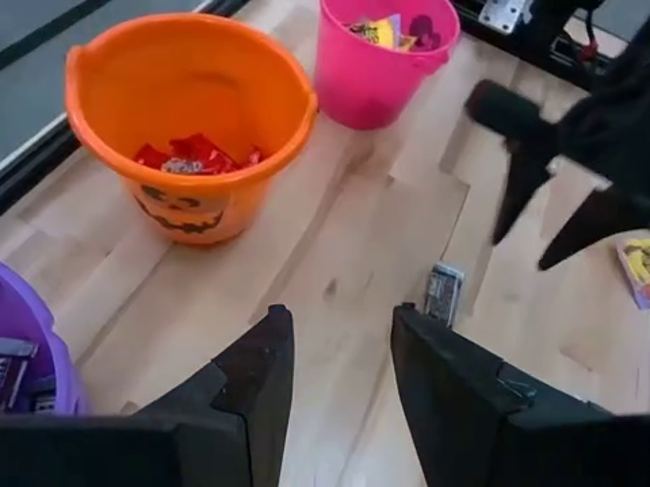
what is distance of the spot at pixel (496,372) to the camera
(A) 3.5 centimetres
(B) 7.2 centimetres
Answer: (B)
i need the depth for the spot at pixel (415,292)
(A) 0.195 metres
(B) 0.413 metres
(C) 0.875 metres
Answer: (B)
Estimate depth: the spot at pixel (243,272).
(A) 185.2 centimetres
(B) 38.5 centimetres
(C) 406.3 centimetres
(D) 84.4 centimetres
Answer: (B)
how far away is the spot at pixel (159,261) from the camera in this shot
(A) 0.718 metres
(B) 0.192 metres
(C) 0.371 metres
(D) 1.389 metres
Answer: (C)
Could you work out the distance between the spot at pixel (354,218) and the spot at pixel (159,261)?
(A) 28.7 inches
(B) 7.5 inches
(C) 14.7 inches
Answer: (B)
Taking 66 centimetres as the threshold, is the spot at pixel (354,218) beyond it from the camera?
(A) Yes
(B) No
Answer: (B)
